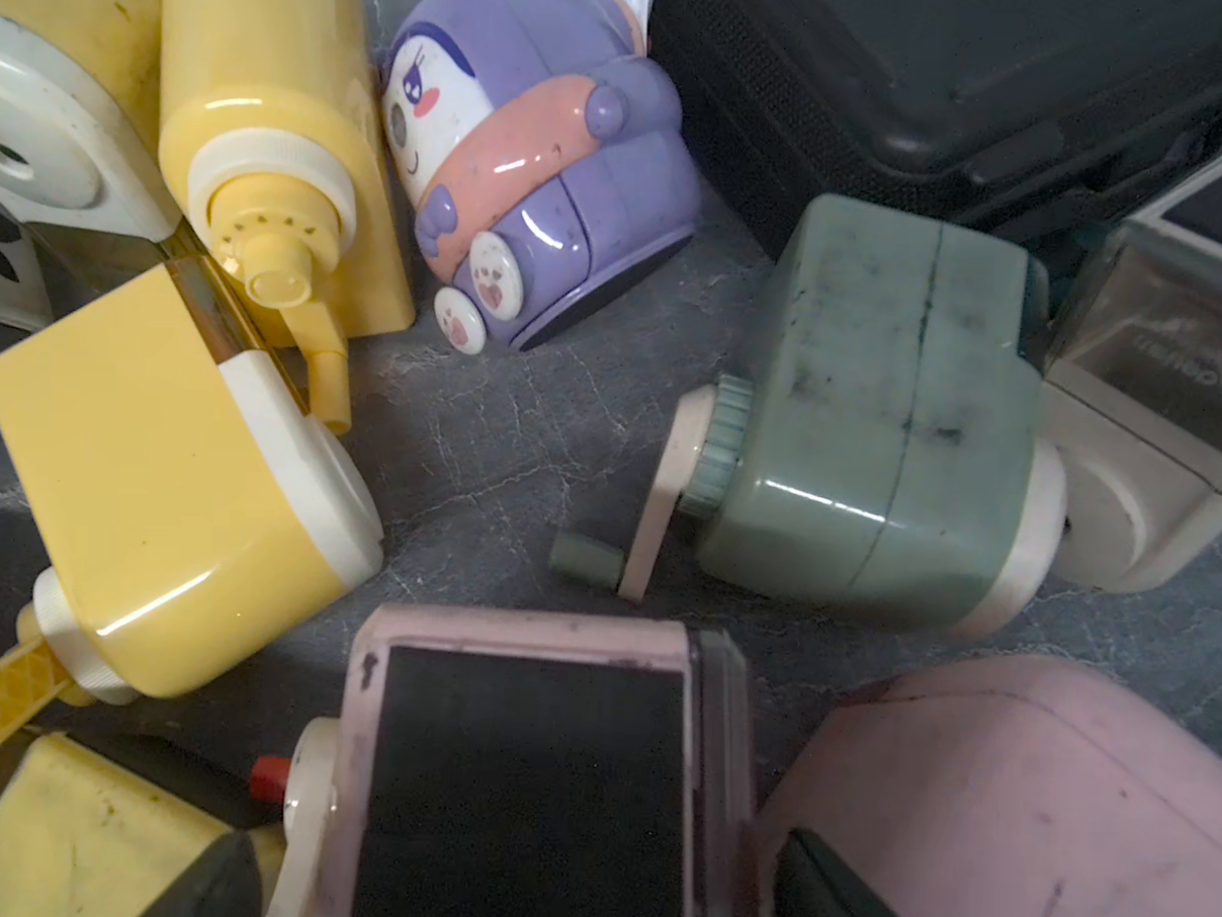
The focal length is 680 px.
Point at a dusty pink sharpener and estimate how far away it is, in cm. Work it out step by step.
Pixel: (519, 834)
Edges: (325, 814), (755, 881)
Size in pixels = √((755 − 325)² + (881 − 814)²) = 435 px
True size ≈ 5.8 cm
Depth = focal length × true size / size in pixels = 680 × 5.8 / 435 = 9.1 cm
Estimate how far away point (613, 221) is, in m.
0.158
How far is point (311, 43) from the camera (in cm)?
14.8
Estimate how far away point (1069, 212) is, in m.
0.195
